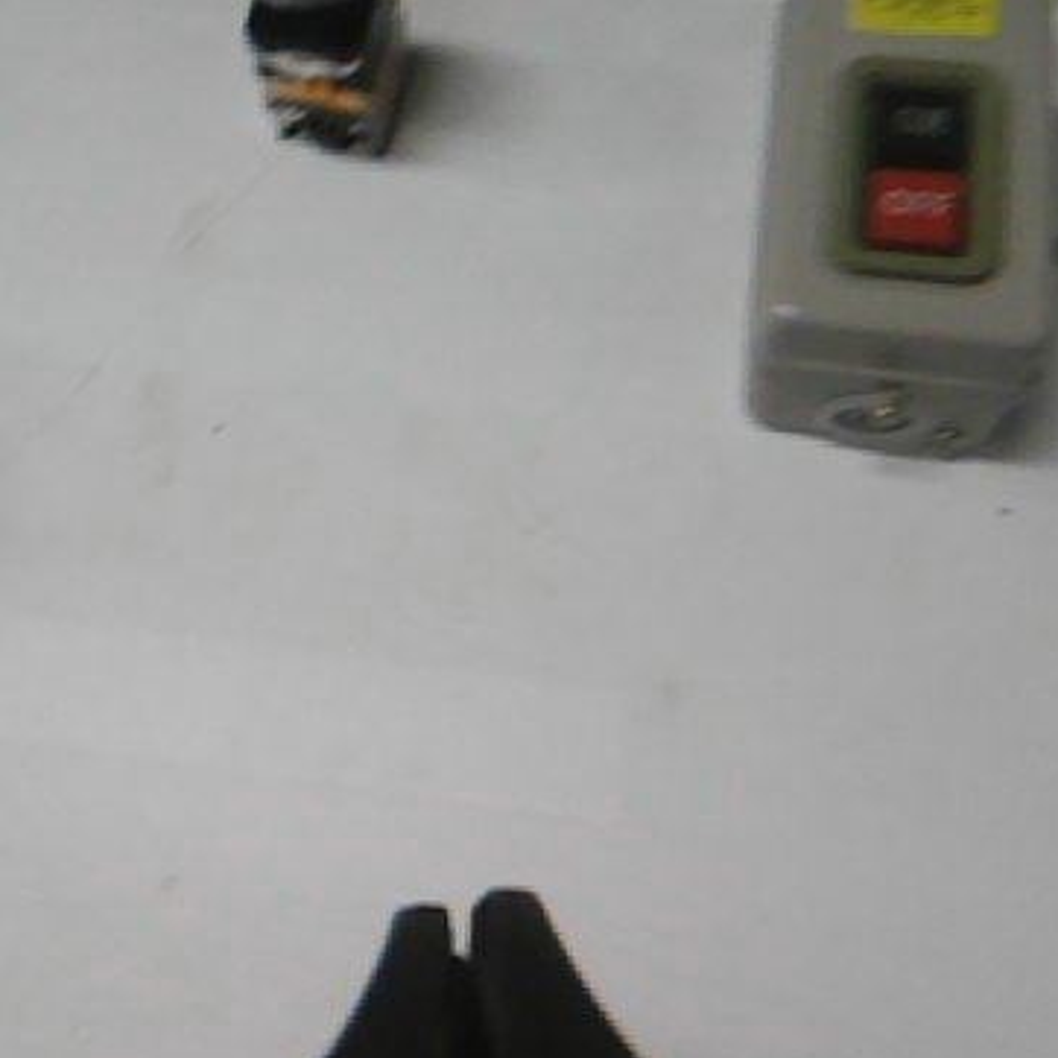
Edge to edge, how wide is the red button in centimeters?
About 2.0cm
